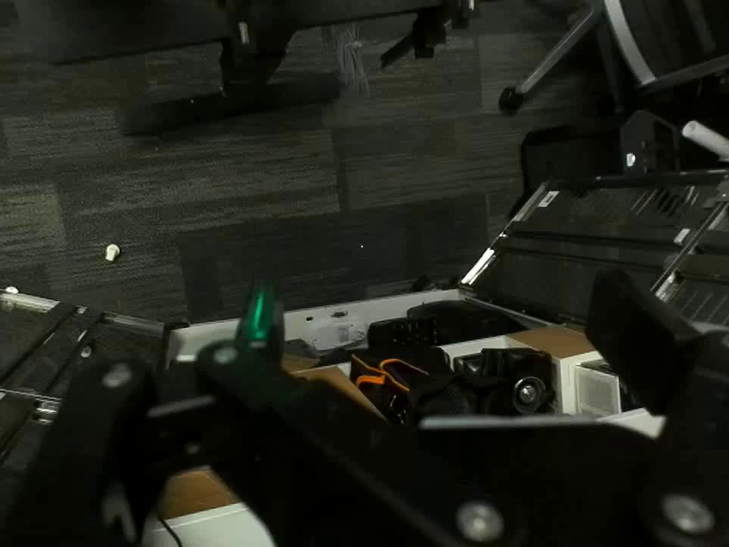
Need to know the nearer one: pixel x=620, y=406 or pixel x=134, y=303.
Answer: Should be pixel x=620, y=406.
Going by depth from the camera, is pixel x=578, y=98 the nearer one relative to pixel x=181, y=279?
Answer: no
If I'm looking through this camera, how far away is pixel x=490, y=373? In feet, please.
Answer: 3.6 feet or so.
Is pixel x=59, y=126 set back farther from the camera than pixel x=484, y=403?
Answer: yes
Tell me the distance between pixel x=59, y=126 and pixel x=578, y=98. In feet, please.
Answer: About 5.6 feet, straight-line.
